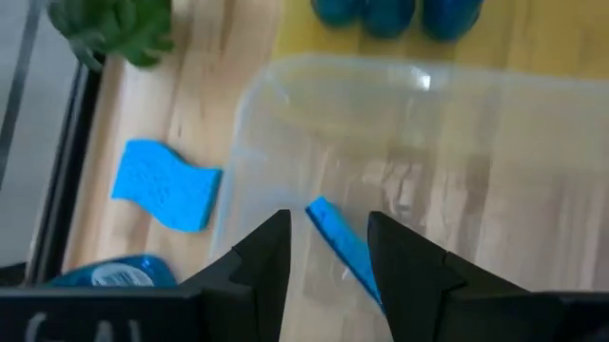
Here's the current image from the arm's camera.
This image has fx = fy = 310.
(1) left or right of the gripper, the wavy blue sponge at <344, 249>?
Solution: right
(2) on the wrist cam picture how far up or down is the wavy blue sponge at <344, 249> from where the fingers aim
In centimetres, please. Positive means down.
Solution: +6.4
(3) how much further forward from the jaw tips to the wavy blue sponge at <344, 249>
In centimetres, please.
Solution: 8.2
